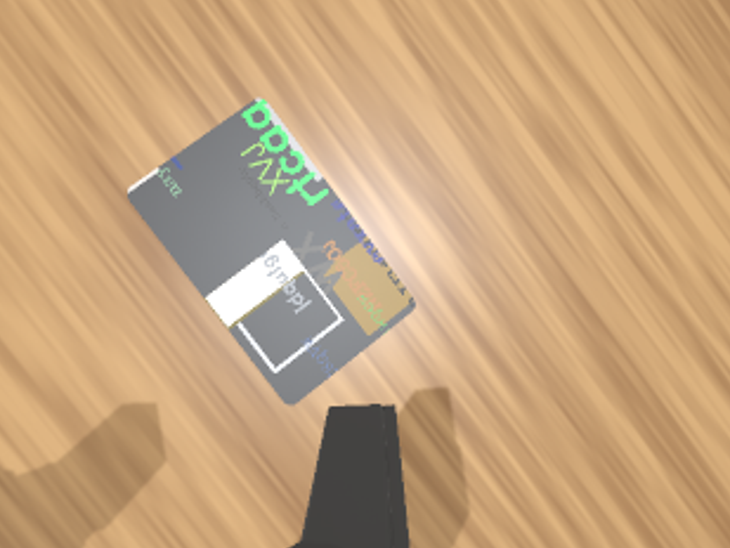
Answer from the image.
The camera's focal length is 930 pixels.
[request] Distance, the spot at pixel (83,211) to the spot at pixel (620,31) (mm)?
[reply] 193
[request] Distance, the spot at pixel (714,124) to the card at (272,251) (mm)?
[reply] 165
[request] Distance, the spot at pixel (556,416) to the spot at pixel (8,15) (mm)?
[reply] 219
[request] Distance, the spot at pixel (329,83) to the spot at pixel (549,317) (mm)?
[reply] 108
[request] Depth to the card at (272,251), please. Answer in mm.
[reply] 299
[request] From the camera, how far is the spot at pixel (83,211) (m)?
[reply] 0.289
